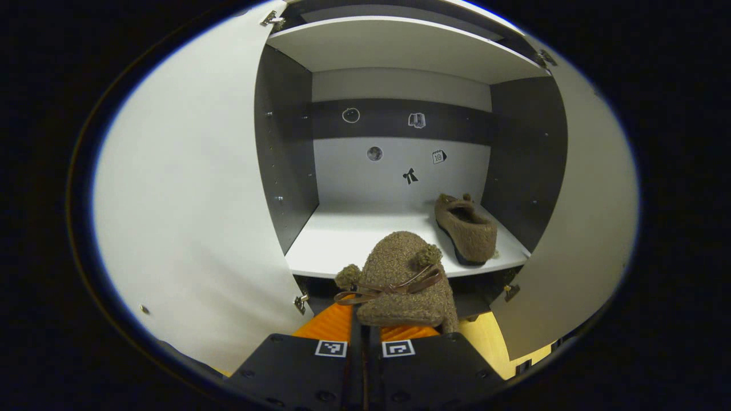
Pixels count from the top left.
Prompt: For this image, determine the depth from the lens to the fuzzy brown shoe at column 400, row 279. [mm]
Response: 123 millimeters

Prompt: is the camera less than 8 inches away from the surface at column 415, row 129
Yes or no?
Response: No

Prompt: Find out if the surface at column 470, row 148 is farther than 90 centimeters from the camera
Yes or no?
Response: No

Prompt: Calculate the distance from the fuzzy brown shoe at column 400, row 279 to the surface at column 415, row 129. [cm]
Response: 41 centimeters

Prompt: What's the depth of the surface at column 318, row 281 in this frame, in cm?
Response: 47 centimeters

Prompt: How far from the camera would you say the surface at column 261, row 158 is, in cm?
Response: 22 centimeters

